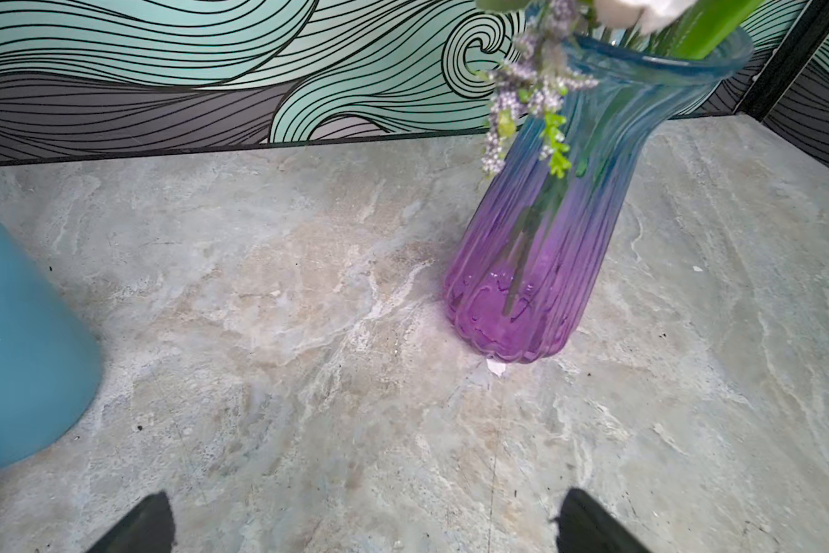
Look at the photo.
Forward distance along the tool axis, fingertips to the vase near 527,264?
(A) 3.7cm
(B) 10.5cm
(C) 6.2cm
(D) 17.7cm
D
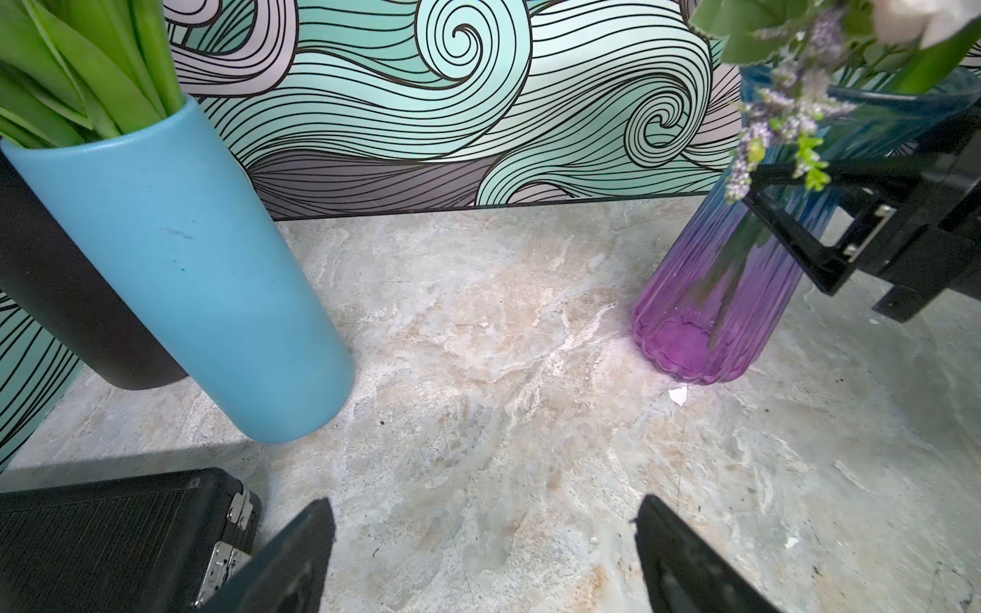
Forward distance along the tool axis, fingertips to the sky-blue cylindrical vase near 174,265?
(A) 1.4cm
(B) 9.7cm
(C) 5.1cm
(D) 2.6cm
B
